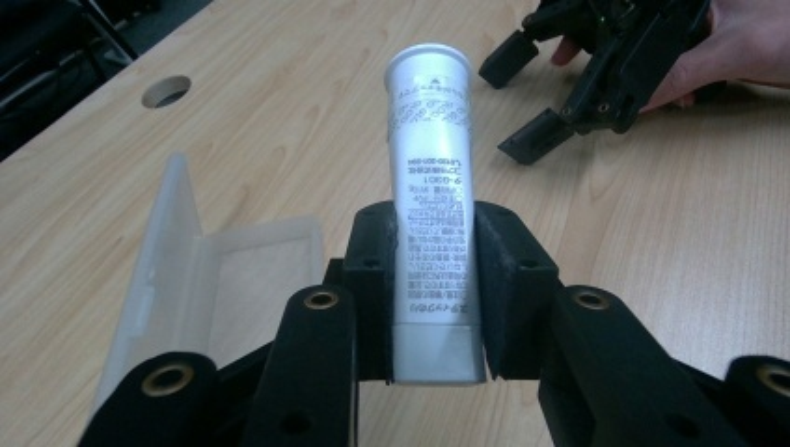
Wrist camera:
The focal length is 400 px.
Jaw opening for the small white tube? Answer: approx. 18 mm
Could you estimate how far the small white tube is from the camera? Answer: approx. 83 mm
